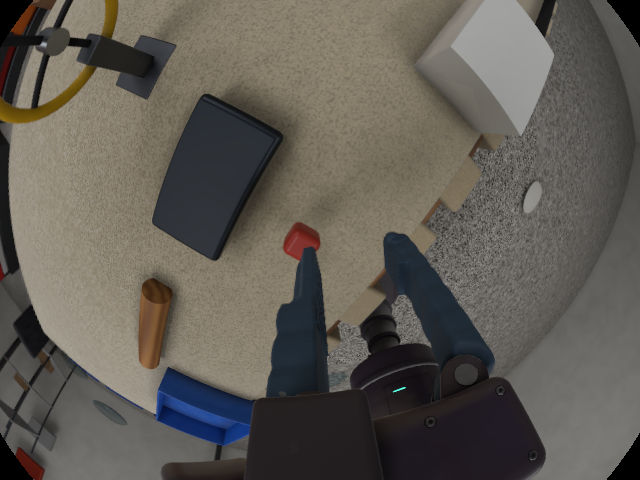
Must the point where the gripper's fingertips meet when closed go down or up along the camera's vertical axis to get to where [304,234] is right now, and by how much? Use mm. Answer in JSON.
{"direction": "up", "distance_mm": 26}

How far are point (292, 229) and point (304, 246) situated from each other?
0.02 m

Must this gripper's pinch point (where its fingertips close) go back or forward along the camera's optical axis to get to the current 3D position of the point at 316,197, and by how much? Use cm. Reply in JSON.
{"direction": "forward", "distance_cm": 8.9}

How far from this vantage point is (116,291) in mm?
338

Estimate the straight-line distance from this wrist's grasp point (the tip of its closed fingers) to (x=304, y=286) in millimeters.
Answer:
60

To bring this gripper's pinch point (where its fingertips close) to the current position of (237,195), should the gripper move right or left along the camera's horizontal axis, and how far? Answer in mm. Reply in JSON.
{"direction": "left", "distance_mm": 87}

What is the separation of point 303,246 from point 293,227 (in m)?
0.02

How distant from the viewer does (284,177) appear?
0.912 feet

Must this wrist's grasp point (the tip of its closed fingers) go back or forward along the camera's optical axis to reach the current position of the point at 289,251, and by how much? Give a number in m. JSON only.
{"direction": "forward", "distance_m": 0.035}

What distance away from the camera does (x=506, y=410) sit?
40 mm

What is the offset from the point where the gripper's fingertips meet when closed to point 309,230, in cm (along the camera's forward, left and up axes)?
(4.2, 1.0, 3.1)

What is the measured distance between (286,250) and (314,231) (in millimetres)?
39

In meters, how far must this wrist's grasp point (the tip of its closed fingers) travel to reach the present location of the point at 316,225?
0.11

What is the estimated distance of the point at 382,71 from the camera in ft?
0.74

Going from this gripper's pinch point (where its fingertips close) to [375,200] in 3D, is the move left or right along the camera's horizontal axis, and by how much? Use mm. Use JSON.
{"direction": "right", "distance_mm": 77}

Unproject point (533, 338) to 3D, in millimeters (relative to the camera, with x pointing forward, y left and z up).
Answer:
(2111, -3293, -1519)

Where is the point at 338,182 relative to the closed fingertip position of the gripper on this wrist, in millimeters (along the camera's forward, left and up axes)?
(82, -25, 95)

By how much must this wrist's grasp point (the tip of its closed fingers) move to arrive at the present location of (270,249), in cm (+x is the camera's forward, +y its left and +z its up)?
(11.6, 7.0, 0.7)

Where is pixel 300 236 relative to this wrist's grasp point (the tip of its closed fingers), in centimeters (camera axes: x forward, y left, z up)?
(2.9, 1.9, 2.4)

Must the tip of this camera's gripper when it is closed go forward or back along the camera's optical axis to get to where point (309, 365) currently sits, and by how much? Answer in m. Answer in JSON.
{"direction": "back", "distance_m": 0.116}
